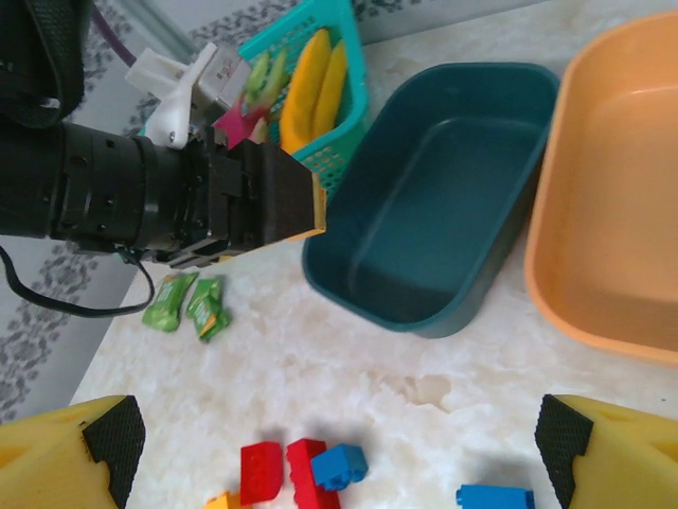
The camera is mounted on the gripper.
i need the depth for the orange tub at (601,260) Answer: 30.0 centimetres
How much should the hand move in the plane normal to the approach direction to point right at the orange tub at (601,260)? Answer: 19.1 centimetres right, then 5.9 centimetres down
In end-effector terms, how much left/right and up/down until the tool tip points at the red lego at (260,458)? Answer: 6.9 centimetres left, then 24.4 centimetres down
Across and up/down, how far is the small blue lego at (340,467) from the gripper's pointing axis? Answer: 0.1 centimetres right, then 20.3 centimetres down
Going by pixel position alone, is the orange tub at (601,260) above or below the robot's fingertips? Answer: above
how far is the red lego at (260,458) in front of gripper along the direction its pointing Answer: 18.3 centimetres
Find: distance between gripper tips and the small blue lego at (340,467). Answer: 24.9 centimetres
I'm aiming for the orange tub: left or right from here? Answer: right
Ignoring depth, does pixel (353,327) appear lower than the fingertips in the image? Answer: no
